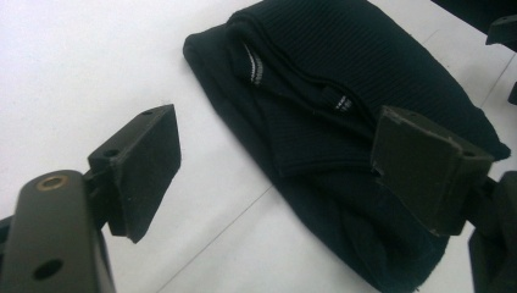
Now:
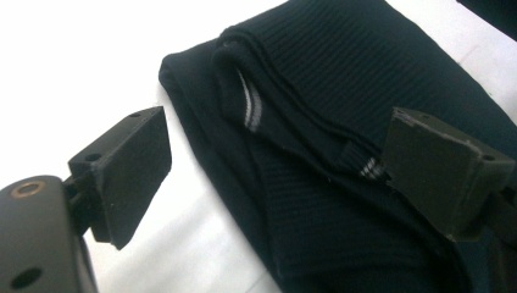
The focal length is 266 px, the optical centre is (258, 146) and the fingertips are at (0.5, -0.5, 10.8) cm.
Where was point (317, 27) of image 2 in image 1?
[303, 10]
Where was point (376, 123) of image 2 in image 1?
[346, 73]
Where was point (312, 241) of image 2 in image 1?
[303, 153]
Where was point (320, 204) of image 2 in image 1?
[308, 132]
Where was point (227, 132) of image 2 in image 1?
[237, 86]
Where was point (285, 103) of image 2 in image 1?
[279, 64]
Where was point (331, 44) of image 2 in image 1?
[313, 22]
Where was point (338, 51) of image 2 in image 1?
[318, 28]
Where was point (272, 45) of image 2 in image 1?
[269, 23]
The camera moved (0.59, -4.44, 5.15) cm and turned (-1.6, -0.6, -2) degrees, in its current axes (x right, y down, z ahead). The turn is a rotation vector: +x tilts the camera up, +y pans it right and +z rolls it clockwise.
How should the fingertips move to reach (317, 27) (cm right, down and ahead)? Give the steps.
Same point in image 1: (303, 10)
Lens distortion: small
Without the rotation = (303, 10) rotated by (1.6, 0.6, 2) degrees = (311, 2)
Shift in y = 2 - 27 = -25 px
Pixels from centre = 2 - 146 = -144 px
Depth = (focal length · move down - pixels from centre · move ahead) / shift = (266 · (-4.44) - (-144) · 5.15) / (-25) = (-1181.04 - (-741.6)) / (-25) = -439.44 / (-25) = 17.6 cm
Right of the camera = (x - centre x) · depth / focal length = (317 - 258) · 17.6 / 266 = 3.9 cm
Down from the camera = (y - centre y) · depth / focal length = (27 - 146) · 17.6 / 266 = -7.9 cm
From the fingertips = (right, down, depth) - fingertips = (3.9, -7.9, 17.6) - (0.5, -0.5, 10.8) = (3.4, -7.4, 6.8) cm
Between the fingers? no
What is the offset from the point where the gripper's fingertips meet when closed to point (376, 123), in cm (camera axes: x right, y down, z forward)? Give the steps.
Same point in image 1: (346, 73)
Lens distortion: small
Without the rotation = (346, 73) rotated by (1.6, 0.6, 2) degrees = (352, 68)
Shift in y = 68 - 123 = -55 px
Pixels from centre = 68 - 146 = -78 px
Depth = (focal length · move down - pixels from centre · move ahead) / shift = (266 · (-4.44) - (-78) · 5.15) / (-55) = (-1181.04 - (-401.7)) / (-55) = -779.34 / (-55) = 14.2 cm
Right of the camera = (x - centre x) · depth / focal length = (376 - 258) · 14.2 / 266 = 6.3 cm
Down from the camera = (y - centre y) · depth / focal length = (123 - 146) · 14.2 / 266 = -1.2 cm
From the fingertips = (right, down, depth) - fingertips = (6.3, -1.2, 14.2) - (0.5, -0.5, 10.8) = (5.8, -0.7, 3.4) cm
Between the fingers? no
